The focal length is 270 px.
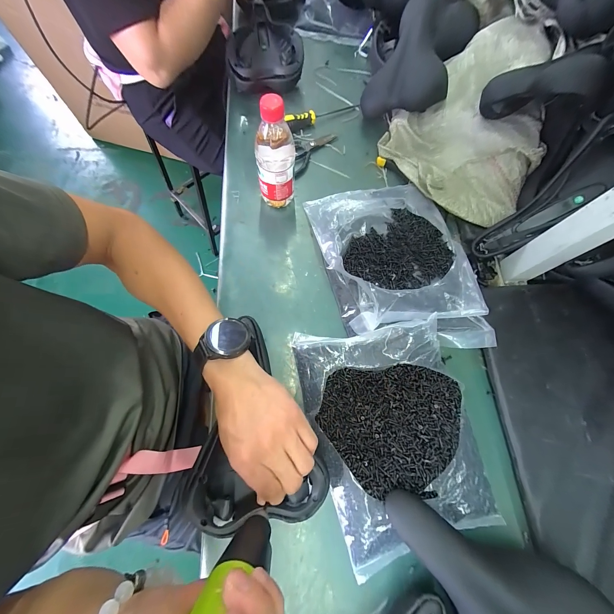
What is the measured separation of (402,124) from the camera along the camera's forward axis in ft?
1.775

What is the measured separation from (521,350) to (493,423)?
12.2 cm

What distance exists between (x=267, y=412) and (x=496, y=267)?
18.46 inches

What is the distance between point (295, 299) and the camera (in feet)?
1.504

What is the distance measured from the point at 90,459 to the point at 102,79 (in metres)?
0.826

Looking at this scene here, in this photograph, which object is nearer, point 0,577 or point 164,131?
point 0,577

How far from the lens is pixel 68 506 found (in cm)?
30.1

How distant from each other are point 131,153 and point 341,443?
1.734 metres

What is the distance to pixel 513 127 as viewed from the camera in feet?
1.642

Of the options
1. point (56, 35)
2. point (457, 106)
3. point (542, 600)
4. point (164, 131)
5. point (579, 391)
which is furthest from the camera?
point (56, 35)

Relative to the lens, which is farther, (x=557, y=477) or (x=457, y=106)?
(x=457, y=106)

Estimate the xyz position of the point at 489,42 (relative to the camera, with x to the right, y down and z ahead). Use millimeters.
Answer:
(355, -515, 521)

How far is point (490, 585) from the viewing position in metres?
0.283

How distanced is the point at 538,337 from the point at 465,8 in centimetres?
65.2

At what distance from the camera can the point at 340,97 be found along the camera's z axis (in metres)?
0.612

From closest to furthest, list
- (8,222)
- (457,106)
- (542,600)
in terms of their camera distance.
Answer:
(8,222) < (542,600) < (457,106)

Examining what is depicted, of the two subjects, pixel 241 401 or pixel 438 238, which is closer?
pixel 241 401

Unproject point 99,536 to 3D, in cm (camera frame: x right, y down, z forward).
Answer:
(-30.7, 34.1, 39.7)

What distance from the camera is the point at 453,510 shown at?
0.340 meters

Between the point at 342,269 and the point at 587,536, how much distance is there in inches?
18.32

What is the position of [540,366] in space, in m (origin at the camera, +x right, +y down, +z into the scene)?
(0.360, 0.092, 0.412)

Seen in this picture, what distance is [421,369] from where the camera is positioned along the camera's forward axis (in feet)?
1.326

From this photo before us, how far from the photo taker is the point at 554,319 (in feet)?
1.435
